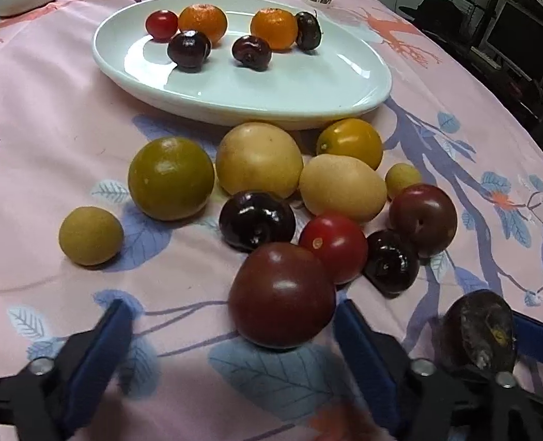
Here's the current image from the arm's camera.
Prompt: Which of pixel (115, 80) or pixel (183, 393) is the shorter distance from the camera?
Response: pixel (183, 393)

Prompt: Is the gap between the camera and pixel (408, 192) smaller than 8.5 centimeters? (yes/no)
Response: no

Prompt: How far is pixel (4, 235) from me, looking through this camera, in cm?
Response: 11.9 centimeters

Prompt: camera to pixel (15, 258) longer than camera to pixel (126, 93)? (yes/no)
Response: no

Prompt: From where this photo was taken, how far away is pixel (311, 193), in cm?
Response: 14.9 centimeters

